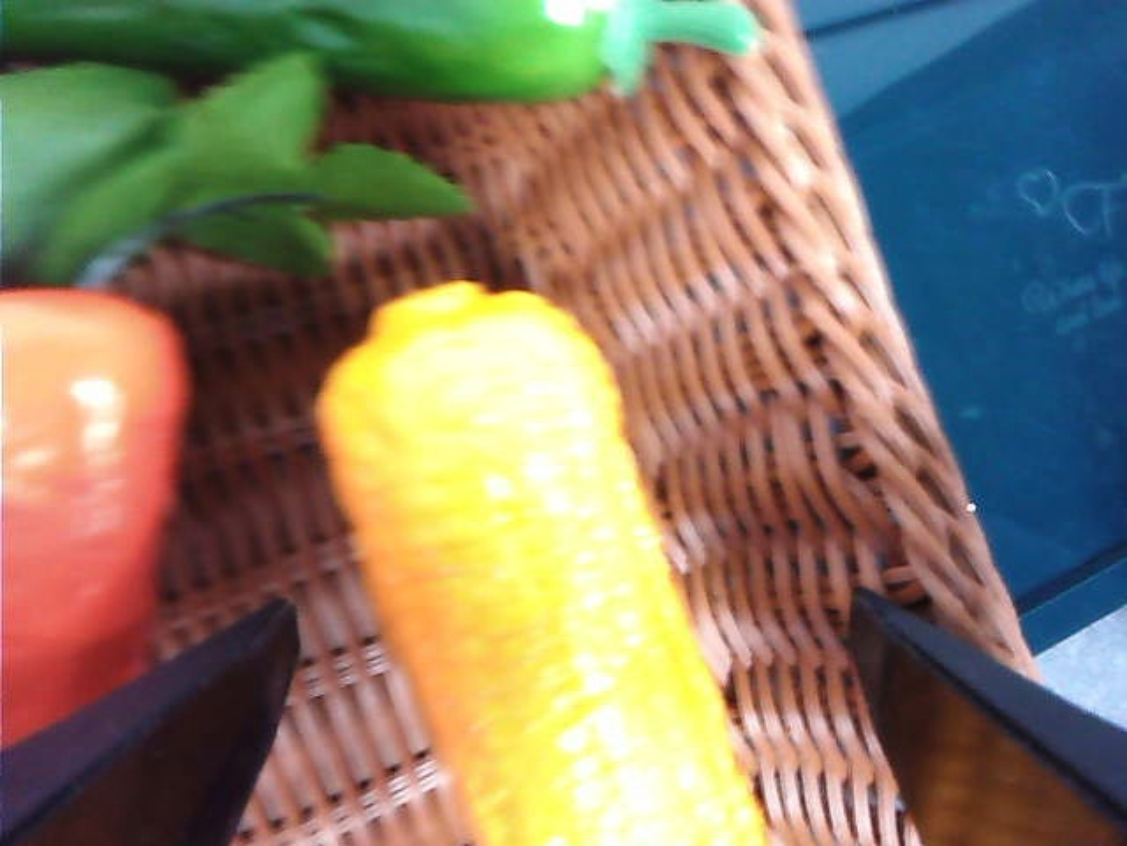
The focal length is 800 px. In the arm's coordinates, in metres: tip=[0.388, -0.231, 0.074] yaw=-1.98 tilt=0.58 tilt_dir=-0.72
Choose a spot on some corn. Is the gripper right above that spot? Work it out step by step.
Corn: at (529, 582)
Where the gripper would land: (583, 615)
Error right in the picture: about -0.010 m
Error up in the picture: about 0.005 m
Picture right, in the arm's axes = (cos(yaw), sin(yaw)) = (cos(-1.98), sin(-1.98)) = (-0.398, -0.917)
Picture up, in the arm's axes = (-sin(yaw), cos(yaw)) = (0.917, -0.398)
Move = error right * picture right + error up * picture up = -0.010 * (-0.398, -0.917) + 0.005 * (0.917, -0.398) = (0.009, 0.007) m
New position = tip + move = (0.388, -0.231) + (0.009, 0.007) = (0.397, -0.224) m
Distance to move = sqrt(0.009^2 + 0.007^2) = 0.011 m
Lined up (within 0.02 m)? 0.011 < 0.02, so yes
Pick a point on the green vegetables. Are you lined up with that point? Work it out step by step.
Green vegetables: at (266, 196)
Where the gripper would land: (583, 615)
Error right in the picture: about -0.051 m
Error up in the picture: about 0.066 m
Picture right, in the arm's axes = (cos(yaw), sin(yaw)) = (cos(-1.98), sin(-1.98)) = (-0.398, -0.917)
Picture up, in the arm's axes = (-sin(yaw), cos(yaw)) = (0.917, -0.398)
Move = error right * picture right + error up * picture up = -0.051 * (-0.398, -0.917) + 0.066 * (0.917, -0.398) = (0.081, 0.020) m
New position = tip + move = (0.388, -0.231) + (0.081, 0.020) = (0.469, -0.211) m
Distance to move = sqrt(0.081^2 + 0.020^2) = 0.083 m
Lined up (within 0.02 m)? 0.083 >= 0.02, so no
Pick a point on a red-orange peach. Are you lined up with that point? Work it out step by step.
Red-orange peach: at (80, 494)
Where the gripper would land: (583, 615)
Error right in the picture: about -0.071 m
Error up in the picture: about 0.018 m
Picture right, in the arm's axes = (cos(yaw), sin(yaw)) = (cos(-1.98), sin(-1.98)) = (-0.398, -0.917)
Picture up, in the arm's axes = (-sin(yaw), cos(yaw)) = (0.917, -0.398)
Move = error right * picture right + error up * picture up = -0.071 * (-0.398, -0.917) + 0.018 * (0.917, -0.398) = (0.045, 0.058) m
New position = tip + move = (0.388, -0.231) + (0.045, 0.058) = (0.433, -0.173) m
Distance to move = sqrt(0.045^2 + 0.058^2) = 0.073 m
Lined up (within 0.02 m)? 0.073 >= 0.02, so no
